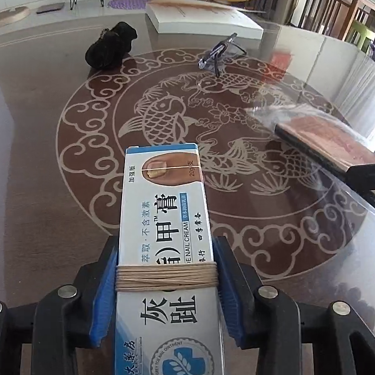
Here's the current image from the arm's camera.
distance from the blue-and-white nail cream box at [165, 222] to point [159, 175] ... 3cm
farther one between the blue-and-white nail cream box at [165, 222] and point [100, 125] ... point [100, 125]
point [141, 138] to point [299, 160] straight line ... 16cm
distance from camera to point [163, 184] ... 13cm
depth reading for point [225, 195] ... 20cm
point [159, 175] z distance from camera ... 13cm
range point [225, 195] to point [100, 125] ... 13cm
